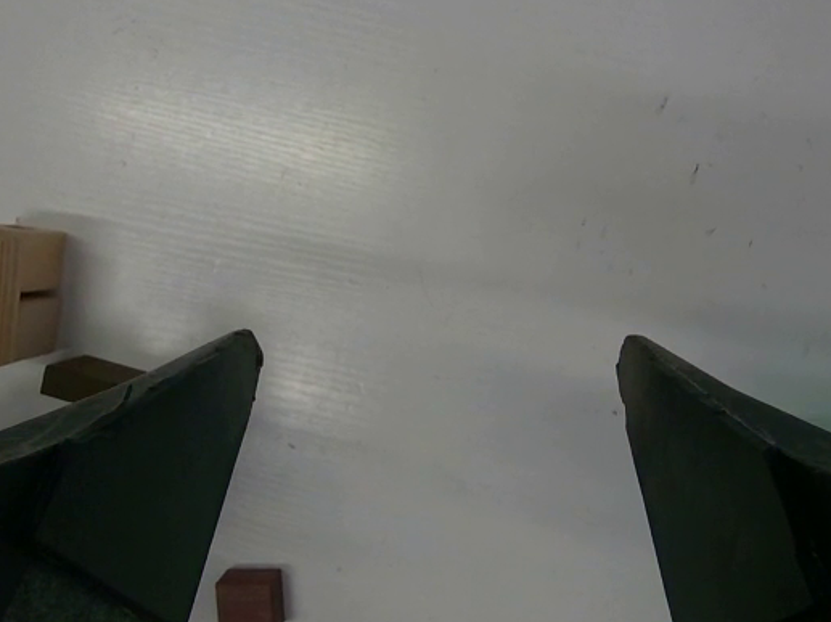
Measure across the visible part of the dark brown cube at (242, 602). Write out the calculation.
Physical size ≈ 3.3 cm
Edge pixels: (217, 602), (283, 602)
Apparent size = 283 − 217 = 66 px
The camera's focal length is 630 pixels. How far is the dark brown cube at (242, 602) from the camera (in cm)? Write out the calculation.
Distance from the camera = focal length × physical size ÷ apparent size = 630 × 3.3 ÷ 66 = 31.5 cm
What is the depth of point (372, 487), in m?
0.32
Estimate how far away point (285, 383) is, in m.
0.32
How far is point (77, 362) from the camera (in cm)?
31.3
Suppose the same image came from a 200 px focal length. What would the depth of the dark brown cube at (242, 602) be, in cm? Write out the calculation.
Distance from the camera = focal length × physical size ÷ apparent size = 200 × 3.3 ÷ 66 = 10.0 cm
